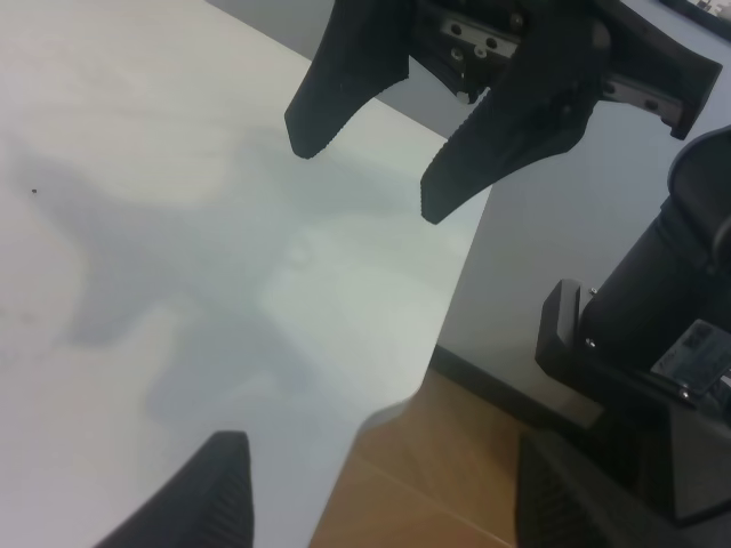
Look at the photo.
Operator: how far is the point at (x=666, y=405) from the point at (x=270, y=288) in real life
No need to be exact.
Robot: 24cm.
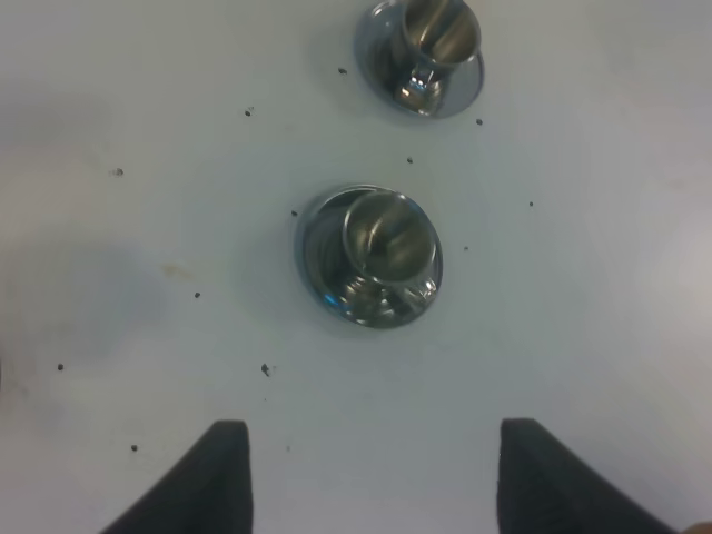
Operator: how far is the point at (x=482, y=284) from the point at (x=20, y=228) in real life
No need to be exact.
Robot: 29cm.
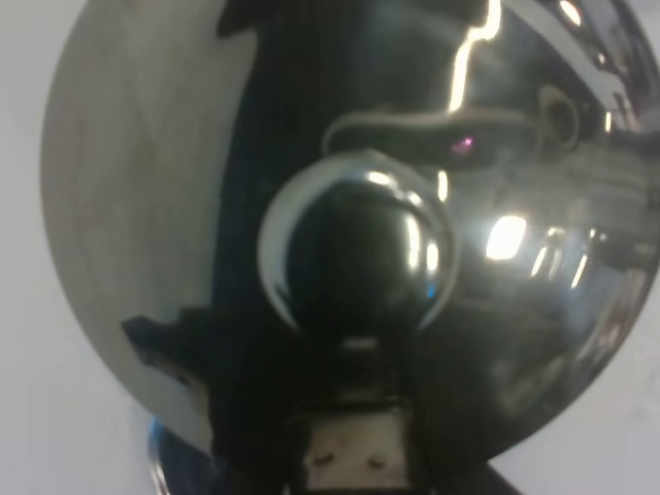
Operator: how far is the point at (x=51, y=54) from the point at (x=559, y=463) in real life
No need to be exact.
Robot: 30cm.
